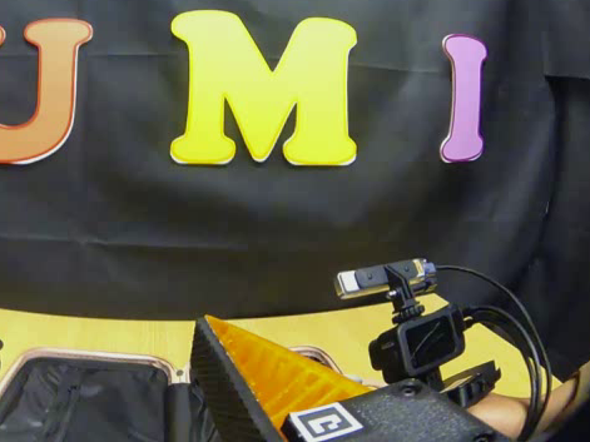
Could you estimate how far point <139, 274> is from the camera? 652 mm.
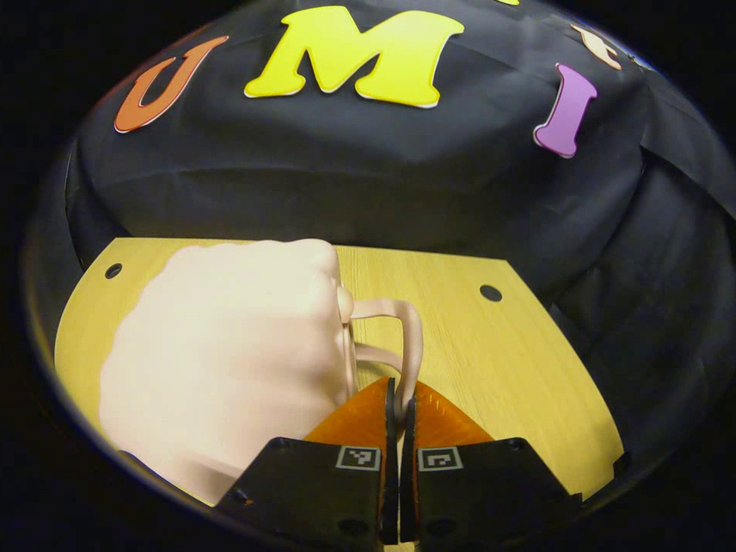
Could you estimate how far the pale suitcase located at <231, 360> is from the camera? 109 mm.
